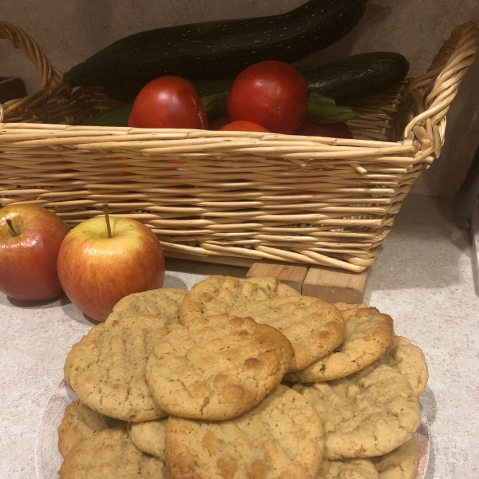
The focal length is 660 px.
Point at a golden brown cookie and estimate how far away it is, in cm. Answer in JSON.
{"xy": [216, 366], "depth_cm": 37.9}
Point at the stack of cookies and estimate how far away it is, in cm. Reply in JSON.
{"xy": [240, 388], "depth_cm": 36.7}
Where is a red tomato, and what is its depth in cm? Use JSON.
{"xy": [270, 96], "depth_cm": 53.4}
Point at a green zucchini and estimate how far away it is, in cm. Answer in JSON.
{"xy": [318, 81], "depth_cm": 58.6}
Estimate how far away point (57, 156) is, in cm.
50.9
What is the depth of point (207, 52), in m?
0.58
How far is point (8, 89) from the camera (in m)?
0.70
